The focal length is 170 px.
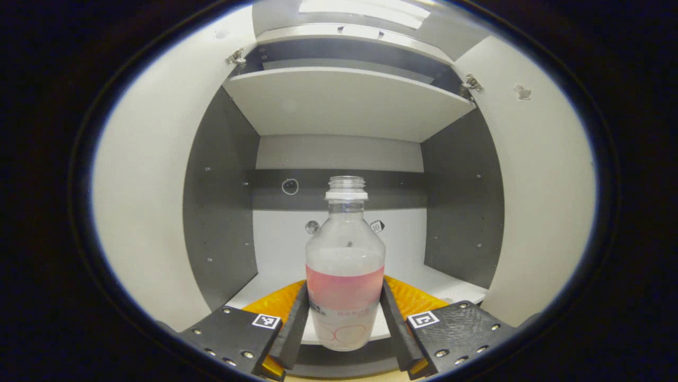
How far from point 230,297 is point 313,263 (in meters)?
0.271

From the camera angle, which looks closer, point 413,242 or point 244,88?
point 244,88

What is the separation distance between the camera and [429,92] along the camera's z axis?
9.68 inches

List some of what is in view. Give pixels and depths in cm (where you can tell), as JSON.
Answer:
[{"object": "pink label band", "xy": [345, 276]}, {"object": "white cabinet shelf", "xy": [450, 283], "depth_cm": 28.9}]

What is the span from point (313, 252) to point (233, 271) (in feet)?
0.908

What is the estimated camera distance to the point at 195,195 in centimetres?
16.9

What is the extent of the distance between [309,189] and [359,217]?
339mm

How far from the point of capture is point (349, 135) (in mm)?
476

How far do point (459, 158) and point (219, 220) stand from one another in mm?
534

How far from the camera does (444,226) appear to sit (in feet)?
1.276

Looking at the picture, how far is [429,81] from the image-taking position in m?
0.353

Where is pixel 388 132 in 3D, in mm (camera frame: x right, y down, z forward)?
(141, -201, 445)

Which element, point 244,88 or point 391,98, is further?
point 391,98

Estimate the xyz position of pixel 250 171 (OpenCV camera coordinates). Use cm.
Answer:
(-23.3, -6.8, 39.7)

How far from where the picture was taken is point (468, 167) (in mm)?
304

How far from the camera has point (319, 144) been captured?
46.4 centimetres

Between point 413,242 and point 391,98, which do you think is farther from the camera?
point 413,242

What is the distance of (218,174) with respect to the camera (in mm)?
238
